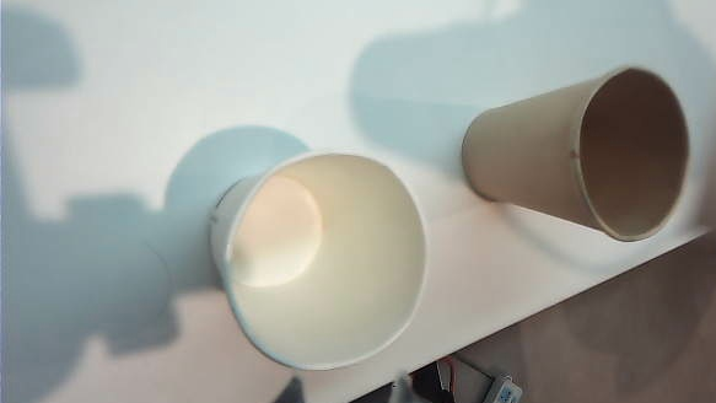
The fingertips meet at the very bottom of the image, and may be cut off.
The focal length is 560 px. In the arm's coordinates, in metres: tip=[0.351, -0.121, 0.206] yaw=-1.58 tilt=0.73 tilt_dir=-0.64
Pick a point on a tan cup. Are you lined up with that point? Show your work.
Tan cup: pixel (591, 154)
Going straight down, the gripper lands at: (236, 308)
Error right in the picture ≈ 0.192 m
Error up in the picture ≈ 0.067 m
Picture right, in the arm's axes = (cos(yaw), sin(yaw)) = (cos(-1.58), sin(-1.58)) = (-0.009, -1.000)
Picture up, in the arm's axes = (-sin(yaw), cos(yaw)) = (1.000, -0.009)
Move = error right × picture right + error up × picture up = 0.192 × (-0.009, -1.000) + 0.067 × (1.000, -0.009) = (0.065, -0.193) m
Goal = tip + move = (0.351, -0.121) + (0.065, -0.193) = (0.416, -0.314) m
Distance to move = √(0.065² + (-0.193)²) = 0.204 m
Lined up (within 0.02 m)? 0.204 ≥ 0.02, so no
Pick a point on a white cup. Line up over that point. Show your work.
White cup: pixel (317, 237)
Going straight down, the gripper lands at: (236, 308)
Error right in the picture ≈ 0.055 m
Error up in the picture ≈ 0.019 m
Picture right, in the arm's axes = (cos(yaw), sin(yaw)) = (cos(-1.58), sin(-1.58)) = (-0.009, -1.000)
Picture up, in the arm's axes = (-sin(yaw), cos(yaw)) = (1.000, -0.009)
Move = error right × picture right + error up × picture up = 0.055 × (-0.009, -1.000) + 0.019 × (1.000, -0.009) = (0.019, -0.055) m
Goal = tip + move = (0.351, -0.121) + (0.019, -0.055) = (0.370, -0.176) m
Distance to move = √(0.019² + (-0.055)²) = 0.058 m
Lined up before moving (within 0.02 m)? 0.058 ≥ 0.02, so no
